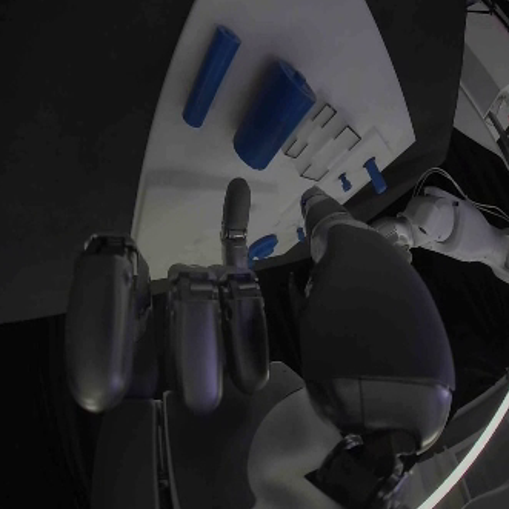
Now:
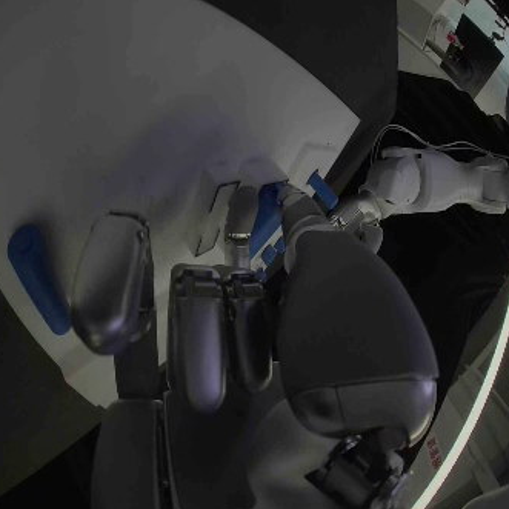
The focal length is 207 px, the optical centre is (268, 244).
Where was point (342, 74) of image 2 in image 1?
[412, 87]
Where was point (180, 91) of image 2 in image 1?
[328, 30]
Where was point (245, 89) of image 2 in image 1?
[356, 55]
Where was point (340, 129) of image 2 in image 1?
[398, 136]
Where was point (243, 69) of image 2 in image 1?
[360, 42]
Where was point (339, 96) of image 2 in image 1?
[405, 104]
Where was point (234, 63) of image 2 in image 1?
[357, 35]
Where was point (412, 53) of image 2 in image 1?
[473, 117]
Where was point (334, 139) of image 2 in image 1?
[392, 141]
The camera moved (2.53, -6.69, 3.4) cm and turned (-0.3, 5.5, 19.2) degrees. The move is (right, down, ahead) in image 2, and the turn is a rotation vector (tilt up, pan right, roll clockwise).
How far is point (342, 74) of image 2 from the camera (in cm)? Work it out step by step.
Match in image 1: (412, 87)
Lens distortion: too large to triangulate
Estimated depth ≈ 15.7 cm
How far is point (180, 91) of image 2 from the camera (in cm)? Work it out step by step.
Match in image 1: (328, 30)
Lens distortion: too large to triangulate
Estimated depth ≈ 7.0 cm
